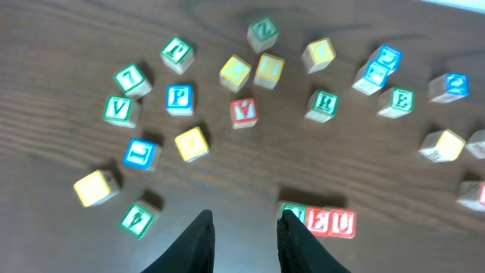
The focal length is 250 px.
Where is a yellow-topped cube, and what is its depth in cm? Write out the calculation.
Pixel: (191, 142)
Endpoints: (179, 151), (205, 138)
Span in the image = √((205 - 179)² + (151 - 138)²) = 29 px
Physical span ≈ 3.3 cm
Distance from the camera = focal length · physical span / span in the image = 250 · 3.3 / 29 = 28.4 cm
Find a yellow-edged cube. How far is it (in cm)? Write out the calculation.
Pixel: (270, 67)
Endpoints: (263, 86), (273, 56)
Span in the image = √((273 - 263)² + (86 - 56)²) = 32 px
Physical span ≈ 4.1 cm
Distance from the camera = focal length · physical span / span in the image = 250 · 4.1 / 32 = 32.0 cm
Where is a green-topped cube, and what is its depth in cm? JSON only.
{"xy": [177, 50], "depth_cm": 31.3}
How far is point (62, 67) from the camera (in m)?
0.328
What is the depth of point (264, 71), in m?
0.315
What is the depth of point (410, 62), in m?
0.368
